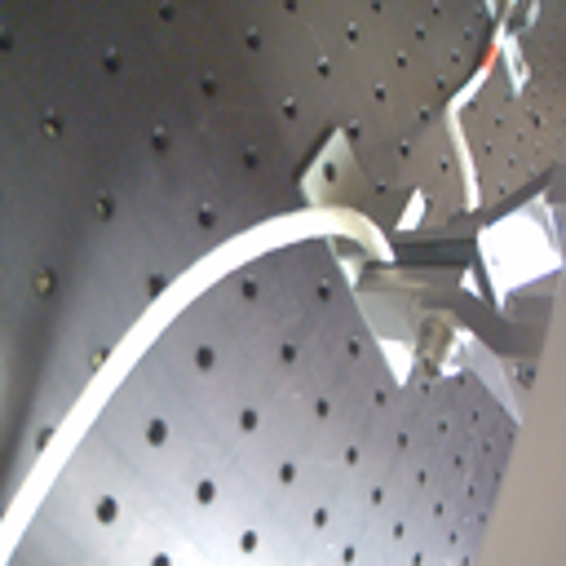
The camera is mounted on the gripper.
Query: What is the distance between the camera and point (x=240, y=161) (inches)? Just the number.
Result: 6.3
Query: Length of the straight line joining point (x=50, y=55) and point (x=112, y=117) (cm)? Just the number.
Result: 2.4
